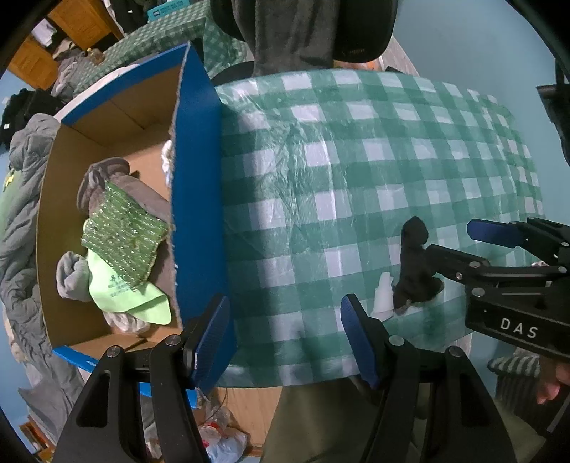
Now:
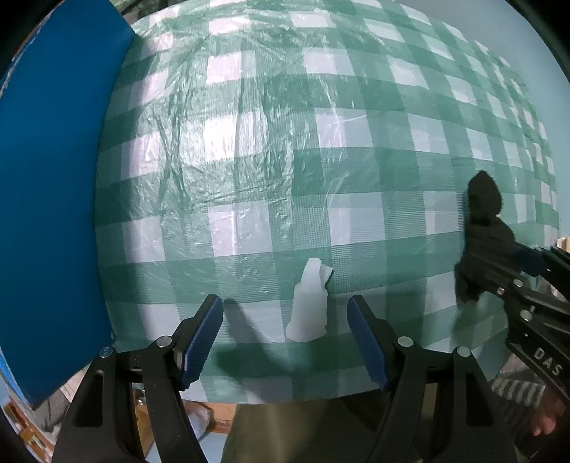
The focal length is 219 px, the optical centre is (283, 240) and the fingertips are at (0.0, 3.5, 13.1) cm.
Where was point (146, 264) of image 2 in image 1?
[280, 287]
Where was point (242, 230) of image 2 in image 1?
[344, 261]
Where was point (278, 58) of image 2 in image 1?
[350, 149]
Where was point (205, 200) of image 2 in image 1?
[321, 245]
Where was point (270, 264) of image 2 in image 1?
[361, 278]
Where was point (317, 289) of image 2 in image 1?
[387, 290]
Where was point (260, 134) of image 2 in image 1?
[349, 204]
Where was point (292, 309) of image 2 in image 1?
[374, 303]
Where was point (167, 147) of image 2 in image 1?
[290, 210]
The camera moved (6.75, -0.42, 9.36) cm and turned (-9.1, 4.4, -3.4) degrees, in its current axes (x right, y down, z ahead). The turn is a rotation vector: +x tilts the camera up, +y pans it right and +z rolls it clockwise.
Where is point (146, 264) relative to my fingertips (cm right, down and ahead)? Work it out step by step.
Match in image 1: (280, 287)
Lens distortion: too large to triangulate
Estimated depth ≈ 12.3 cm
Right of the camera ≈ -9.1 cm
Down from the camera ≈ 1.6 cm
Offset = (right, down, depth) - fingertips = (-9.1, 1.6, 12.3) - (0.0, 3.5, 13.1) = (-9.1, -1.9, -0.8) cm
If I closed now, would that point be between the fingertips? no
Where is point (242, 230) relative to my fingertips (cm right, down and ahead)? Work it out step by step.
Match in image 1: (344, 261)
Lens distortion: small
With the camera's turn undone = (344, 261) rotated by (9.1, -4.4, 3.4) degrees = (326, 229)
Parallax in x = 326 - 242 = 84 px
Pixels from centre = 326 - 283 = 43 px
Depth = (focal length · move right - pixels from centre · move ahead) / parallax = (219 · 6.75 - 43 · 9.36) / 84 = (1478.25 - 402.48) / 84 = 1075.77 / 84 = 12.8 cm
Right of the camera = (x - centre x) · depth / focal length = (242 - 283) · 12.8 / 219 = -2.4 cm
Down from the camera = (y - centre y) · depth / focal length = (230 - 240) · 12.8 / 219 = -0.6 cm
Offset = (right, down, depth) - fingertips = (-2.4, -0.6, 12.8) - (0.0, 3.5, 13.1) = (-2.4, -4.1, -0.3) cm
If I closed now, would that point be between the fingertips? no
